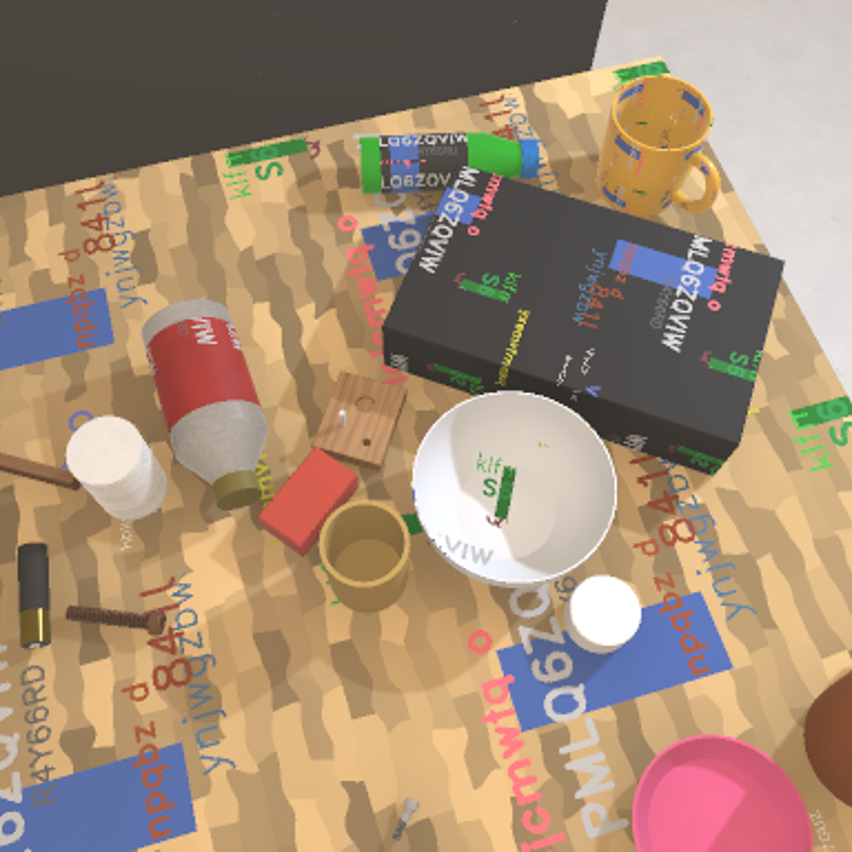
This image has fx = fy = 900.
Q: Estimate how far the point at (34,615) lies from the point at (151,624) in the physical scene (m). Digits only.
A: 0.07
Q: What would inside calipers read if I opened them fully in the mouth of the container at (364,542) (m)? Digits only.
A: 0.05
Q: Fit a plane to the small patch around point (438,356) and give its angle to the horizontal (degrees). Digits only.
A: 89
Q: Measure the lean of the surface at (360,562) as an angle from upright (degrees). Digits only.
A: 90
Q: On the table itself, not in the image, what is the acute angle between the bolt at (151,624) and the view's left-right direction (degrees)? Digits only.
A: 6
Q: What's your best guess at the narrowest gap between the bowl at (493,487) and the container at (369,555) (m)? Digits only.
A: 0.01
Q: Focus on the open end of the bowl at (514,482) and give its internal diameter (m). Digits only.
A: 0.12
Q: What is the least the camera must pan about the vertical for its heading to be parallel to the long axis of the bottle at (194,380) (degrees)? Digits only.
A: 23
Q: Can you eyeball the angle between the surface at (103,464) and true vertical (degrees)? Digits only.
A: 90
